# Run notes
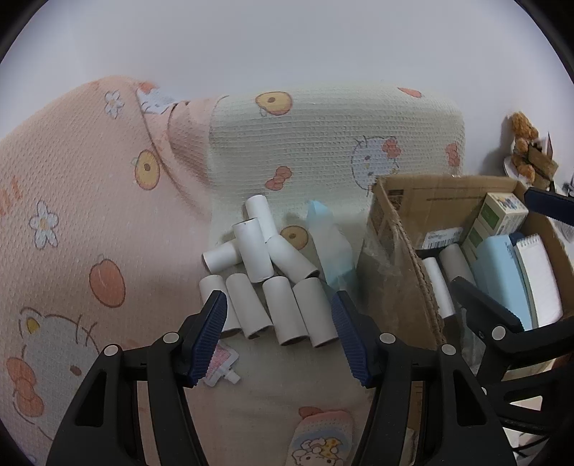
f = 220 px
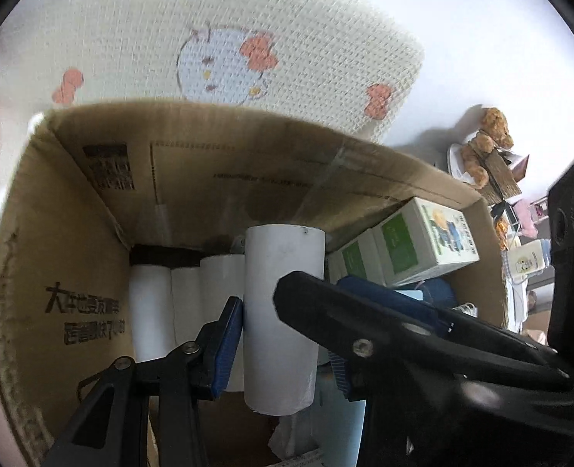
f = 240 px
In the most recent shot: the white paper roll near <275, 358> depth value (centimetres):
9.9
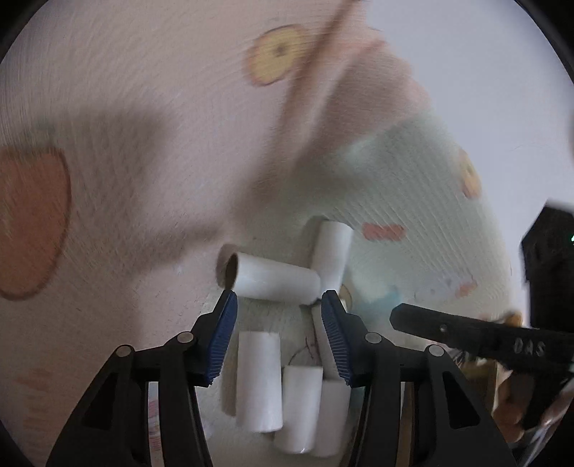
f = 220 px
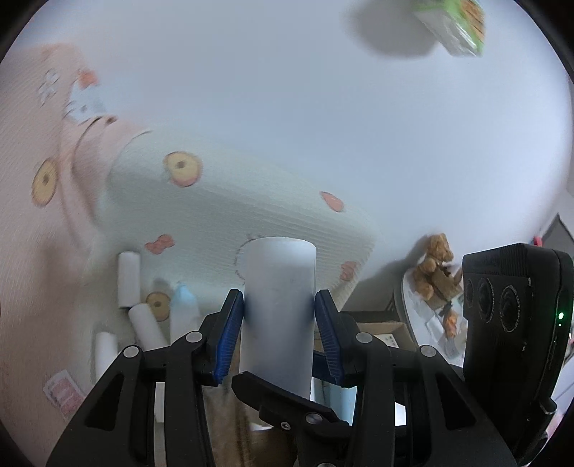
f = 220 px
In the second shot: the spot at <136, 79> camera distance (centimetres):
16.6
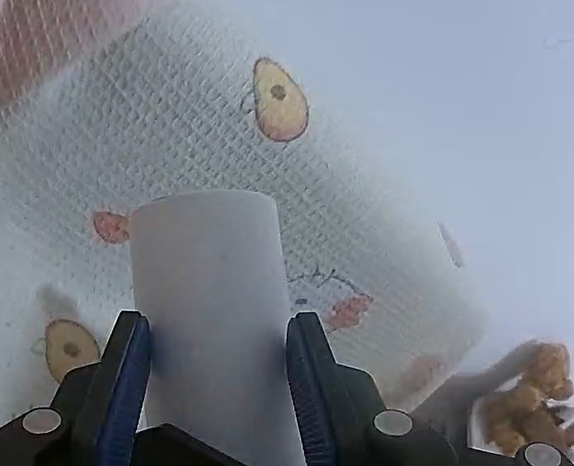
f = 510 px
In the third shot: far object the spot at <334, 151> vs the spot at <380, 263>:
spot at <380, 263>
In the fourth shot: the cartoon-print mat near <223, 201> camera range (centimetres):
32.7
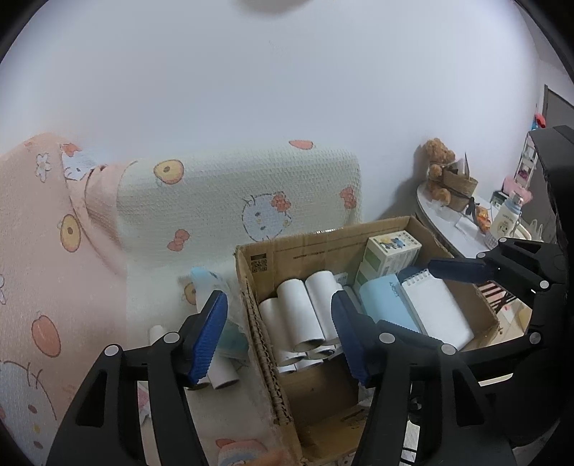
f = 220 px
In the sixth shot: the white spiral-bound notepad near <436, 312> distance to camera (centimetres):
23.2
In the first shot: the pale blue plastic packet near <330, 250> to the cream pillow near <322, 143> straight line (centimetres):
17.3
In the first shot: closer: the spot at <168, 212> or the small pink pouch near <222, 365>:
small pink pouch near <222, 365>
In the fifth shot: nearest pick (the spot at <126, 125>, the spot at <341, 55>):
spot at <126, 125>
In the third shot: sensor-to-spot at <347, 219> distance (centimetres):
25.9
